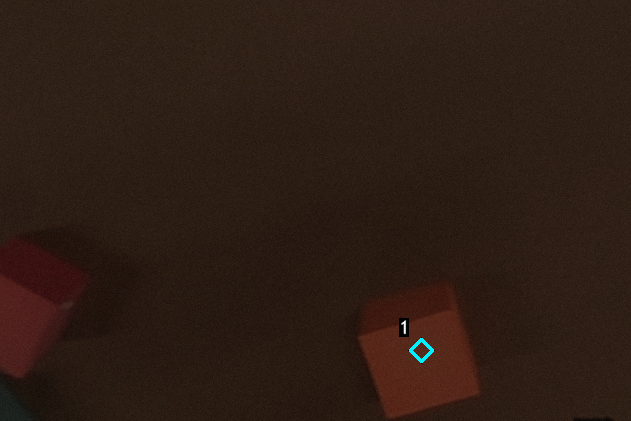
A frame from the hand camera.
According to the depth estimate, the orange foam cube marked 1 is 54 cm from the camera.
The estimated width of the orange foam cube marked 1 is 7 cm.
